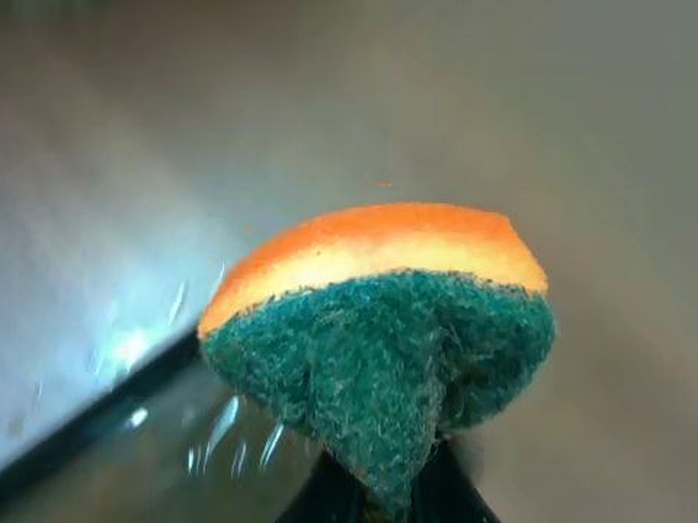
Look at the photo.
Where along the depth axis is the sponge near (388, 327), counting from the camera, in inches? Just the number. 2.7
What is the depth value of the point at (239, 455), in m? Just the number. 0.304
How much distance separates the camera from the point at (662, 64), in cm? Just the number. 33.5
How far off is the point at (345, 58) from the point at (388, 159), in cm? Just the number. 12.1
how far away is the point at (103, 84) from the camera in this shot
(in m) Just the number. 0.391
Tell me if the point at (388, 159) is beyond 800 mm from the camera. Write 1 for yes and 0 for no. 0
